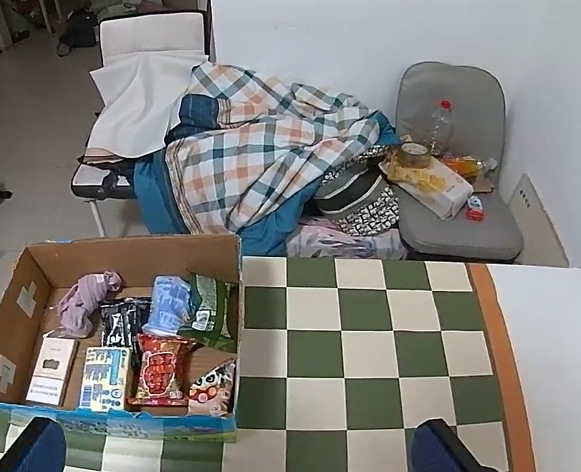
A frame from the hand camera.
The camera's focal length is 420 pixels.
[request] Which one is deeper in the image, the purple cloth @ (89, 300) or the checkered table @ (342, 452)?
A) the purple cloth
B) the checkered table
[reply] A) the purple cloth
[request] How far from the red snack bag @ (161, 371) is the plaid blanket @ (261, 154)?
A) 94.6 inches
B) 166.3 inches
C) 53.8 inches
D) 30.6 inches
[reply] D) 30.6 inches
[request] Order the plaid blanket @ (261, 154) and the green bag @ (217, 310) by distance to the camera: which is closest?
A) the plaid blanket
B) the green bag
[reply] B) the green bag
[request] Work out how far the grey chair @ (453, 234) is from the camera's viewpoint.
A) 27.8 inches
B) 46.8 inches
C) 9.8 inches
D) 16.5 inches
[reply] B) 46.8 inches
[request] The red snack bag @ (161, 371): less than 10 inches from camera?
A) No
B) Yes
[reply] A) No
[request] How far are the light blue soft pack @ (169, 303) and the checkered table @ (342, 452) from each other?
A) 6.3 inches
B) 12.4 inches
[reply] B) 12.4 inches
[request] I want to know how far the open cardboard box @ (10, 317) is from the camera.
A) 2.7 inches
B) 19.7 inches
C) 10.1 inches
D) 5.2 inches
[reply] B) 19.7 inches
